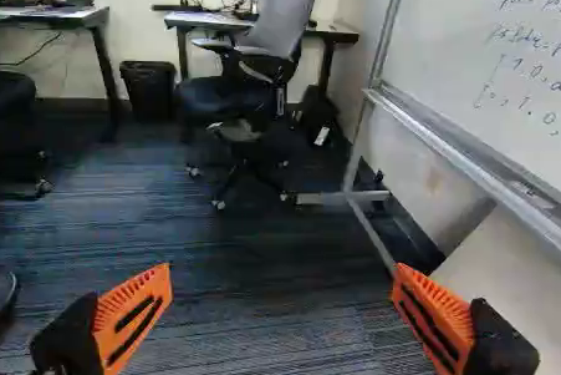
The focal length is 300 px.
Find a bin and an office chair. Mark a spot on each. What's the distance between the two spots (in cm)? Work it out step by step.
Bin: pixel (149, 90), depth ≈ 228.1 cm
Office chair: pixel (264, 30), depth ≈ 140.9 cm
Gap across the image ≈ 91.7 cm
Depth gap = 228.1 - 140.9 = 87.2 cm
Straight-line distance = √(gap across the image² + depth gap²) = √(91.7² + 87.2²) = 126.5 cm
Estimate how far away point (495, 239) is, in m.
0.933
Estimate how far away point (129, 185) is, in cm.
173.2
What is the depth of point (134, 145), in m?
2.111
